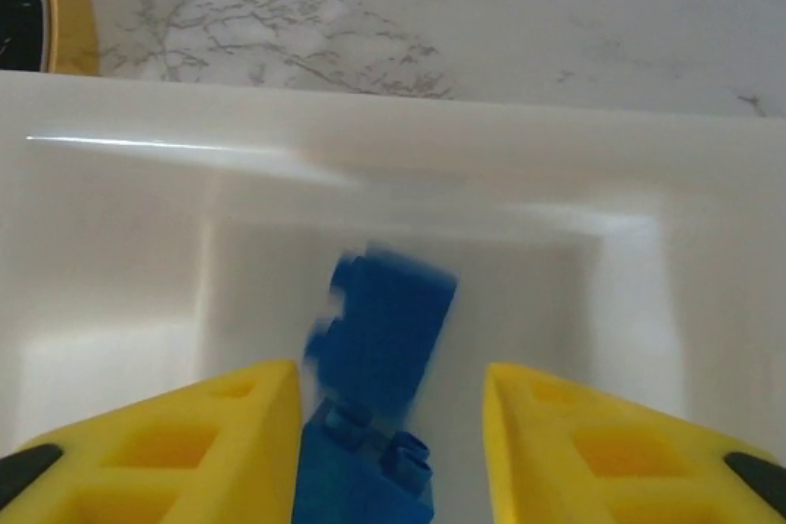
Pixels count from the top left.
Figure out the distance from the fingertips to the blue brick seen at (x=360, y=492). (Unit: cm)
My estimate: 3 cm.
